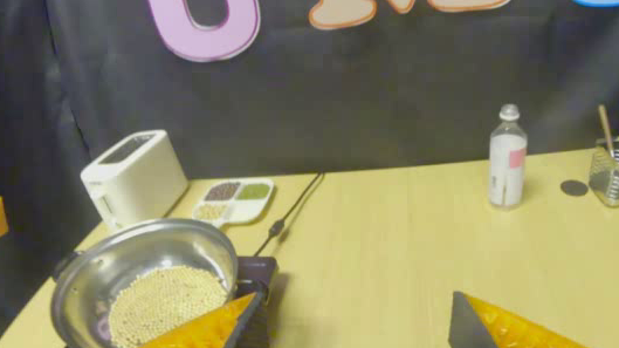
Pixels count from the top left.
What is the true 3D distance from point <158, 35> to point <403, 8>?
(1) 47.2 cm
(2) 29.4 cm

(1)

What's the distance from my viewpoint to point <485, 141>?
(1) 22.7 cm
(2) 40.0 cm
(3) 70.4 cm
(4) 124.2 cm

(3)

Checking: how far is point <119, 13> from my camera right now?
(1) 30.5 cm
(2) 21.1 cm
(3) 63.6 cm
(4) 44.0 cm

(3)

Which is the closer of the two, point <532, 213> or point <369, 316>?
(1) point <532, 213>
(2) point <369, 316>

(2)

